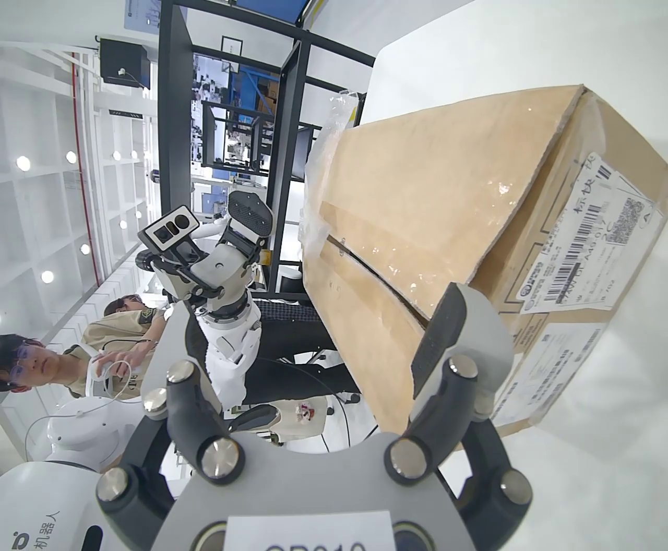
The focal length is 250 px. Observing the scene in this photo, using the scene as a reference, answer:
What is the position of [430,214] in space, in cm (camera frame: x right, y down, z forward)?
(6.7, -3.8, 16.0)

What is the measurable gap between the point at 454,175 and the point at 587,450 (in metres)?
0.260

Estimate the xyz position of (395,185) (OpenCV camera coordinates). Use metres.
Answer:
(0.054, -0.069, 0.196)

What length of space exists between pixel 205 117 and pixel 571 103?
64.37 inches

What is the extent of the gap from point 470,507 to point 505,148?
0.477 feet

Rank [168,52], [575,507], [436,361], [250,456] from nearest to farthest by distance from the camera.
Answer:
1. [250,456]
2. [436,361]
3. [575,507]
4. [168,52]

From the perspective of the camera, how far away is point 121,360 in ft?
2.494

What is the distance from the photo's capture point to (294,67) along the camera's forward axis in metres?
0.712

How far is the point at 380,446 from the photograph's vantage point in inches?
2.42

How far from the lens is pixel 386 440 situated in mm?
63

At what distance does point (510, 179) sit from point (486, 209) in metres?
0.017

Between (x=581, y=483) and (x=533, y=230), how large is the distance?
25.0 centimetres

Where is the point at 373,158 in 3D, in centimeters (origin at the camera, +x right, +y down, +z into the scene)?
(4.3, -10.8, 23.2)

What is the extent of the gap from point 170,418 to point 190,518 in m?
0.027

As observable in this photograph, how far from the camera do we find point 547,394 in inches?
8.06

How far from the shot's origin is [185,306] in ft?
0.353

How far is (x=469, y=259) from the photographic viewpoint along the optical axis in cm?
12.8

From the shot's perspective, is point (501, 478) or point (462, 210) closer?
point (501, 478)

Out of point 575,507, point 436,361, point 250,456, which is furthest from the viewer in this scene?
point 575,507

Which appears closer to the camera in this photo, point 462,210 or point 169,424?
point 169,424

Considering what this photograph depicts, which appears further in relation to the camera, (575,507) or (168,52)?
(168,52)

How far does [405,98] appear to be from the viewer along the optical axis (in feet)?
1.530

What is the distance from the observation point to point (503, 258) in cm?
12.2
